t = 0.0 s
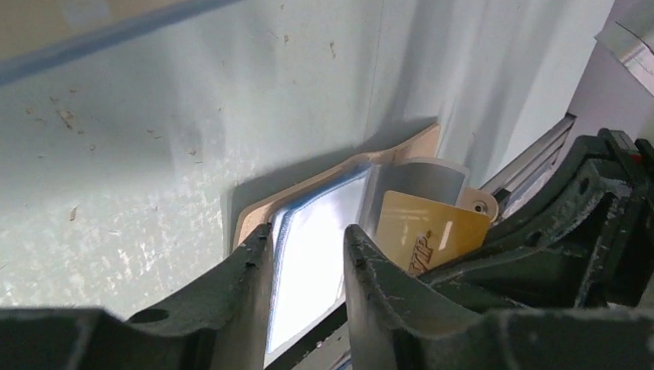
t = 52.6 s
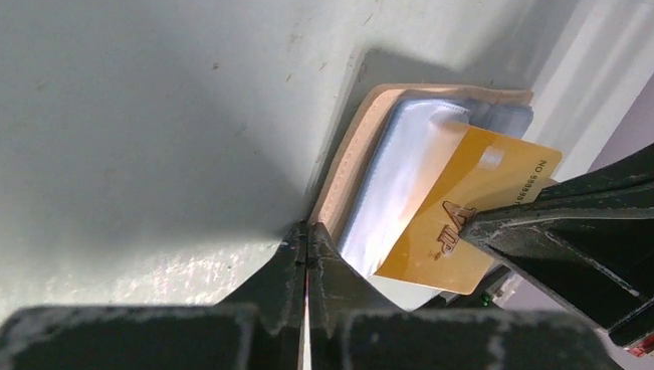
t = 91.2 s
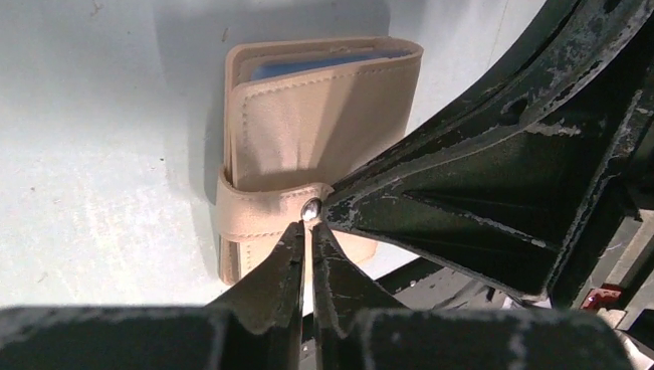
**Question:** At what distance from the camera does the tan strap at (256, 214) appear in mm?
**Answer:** 149

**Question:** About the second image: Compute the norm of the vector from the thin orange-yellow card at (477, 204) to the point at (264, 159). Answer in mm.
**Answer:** 113

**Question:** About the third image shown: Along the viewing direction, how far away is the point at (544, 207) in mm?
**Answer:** 135

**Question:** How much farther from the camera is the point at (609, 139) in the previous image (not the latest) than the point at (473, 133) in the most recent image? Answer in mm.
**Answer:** 473

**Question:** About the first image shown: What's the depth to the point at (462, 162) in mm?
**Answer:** 347

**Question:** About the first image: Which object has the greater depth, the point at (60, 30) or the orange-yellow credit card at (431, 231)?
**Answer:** orange-yellow credit card at (431, 231)

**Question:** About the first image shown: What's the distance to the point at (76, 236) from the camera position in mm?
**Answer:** 123

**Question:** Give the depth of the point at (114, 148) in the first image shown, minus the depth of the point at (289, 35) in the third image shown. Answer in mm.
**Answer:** -23

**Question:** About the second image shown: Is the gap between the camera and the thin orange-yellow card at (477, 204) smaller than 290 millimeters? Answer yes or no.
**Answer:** yes

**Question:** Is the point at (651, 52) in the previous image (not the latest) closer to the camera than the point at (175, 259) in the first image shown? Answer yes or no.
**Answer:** no

